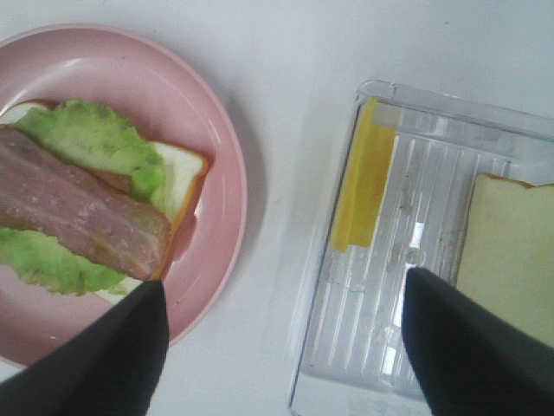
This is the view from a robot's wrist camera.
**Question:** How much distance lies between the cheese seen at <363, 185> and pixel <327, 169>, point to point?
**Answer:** 2.7 cm.

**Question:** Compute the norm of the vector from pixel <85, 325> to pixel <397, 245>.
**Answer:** 21.0 cm.

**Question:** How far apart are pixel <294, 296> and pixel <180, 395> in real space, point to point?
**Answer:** 10.0 cm.

